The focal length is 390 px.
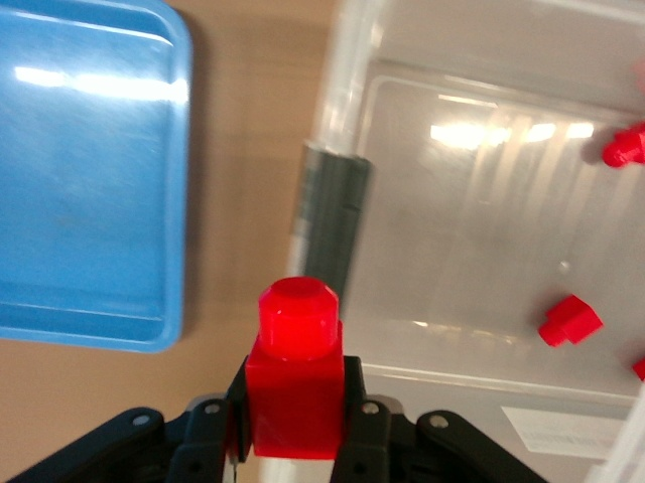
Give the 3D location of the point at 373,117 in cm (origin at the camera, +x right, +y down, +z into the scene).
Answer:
(4.5, -12.1, 36.7)

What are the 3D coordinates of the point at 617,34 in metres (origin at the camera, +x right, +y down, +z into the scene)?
(0.258, -0.187, 0.343)

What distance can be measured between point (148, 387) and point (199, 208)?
9.01 inches

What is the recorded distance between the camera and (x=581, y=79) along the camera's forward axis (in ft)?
1.167

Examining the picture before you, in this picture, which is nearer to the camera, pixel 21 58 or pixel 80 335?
pixel 21 58

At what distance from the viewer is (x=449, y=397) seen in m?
0.469

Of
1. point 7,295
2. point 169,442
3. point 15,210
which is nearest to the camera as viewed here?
point 169,442

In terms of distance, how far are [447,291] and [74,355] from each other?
1.396 ft

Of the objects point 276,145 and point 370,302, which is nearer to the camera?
point 276,145

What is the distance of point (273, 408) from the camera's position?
4.95 inches

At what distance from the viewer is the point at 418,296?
1.405 feet

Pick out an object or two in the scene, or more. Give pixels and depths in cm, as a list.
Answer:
- red block (297,367): 12.4 cm
- black latch (332,221): 22.7 cm
- blue tray (90,181): 37.8 cm
- box floor (474,231): 40.8 cm

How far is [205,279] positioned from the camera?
0.415 meters

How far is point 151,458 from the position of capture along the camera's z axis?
10.5cm

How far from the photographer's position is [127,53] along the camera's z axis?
0.344 metres

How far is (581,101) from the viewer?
1.204ft

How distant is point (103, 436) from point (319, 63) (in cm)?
33.7

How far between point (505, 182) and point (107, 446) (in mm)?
394
